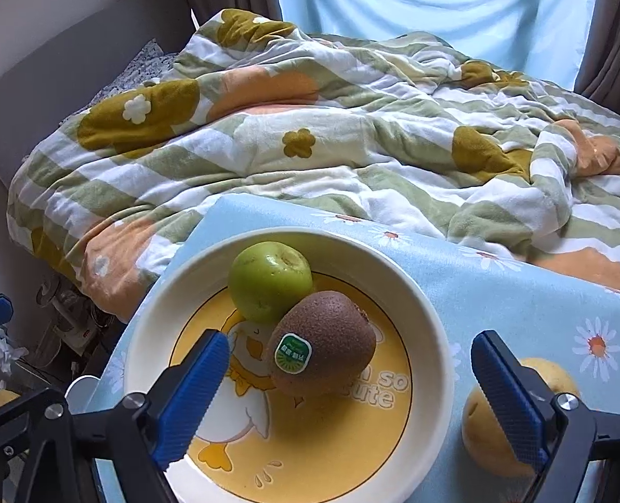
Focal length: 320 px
estimated depth of the cloth at <581, 303> (cm) ... 19
the spot at <527, 93> distance from viewpoint (cm) ... 67
range to the spot at <340, 43> (cm) ... 95
the spot at <524, 347> z distance from camera (cm) ... 18
sensor-to-spot at <211, 16> distance (cm) ... 109
farther item, the spot at <154, 345> vs the spot at <153, 393> ... spot at <154, 345>
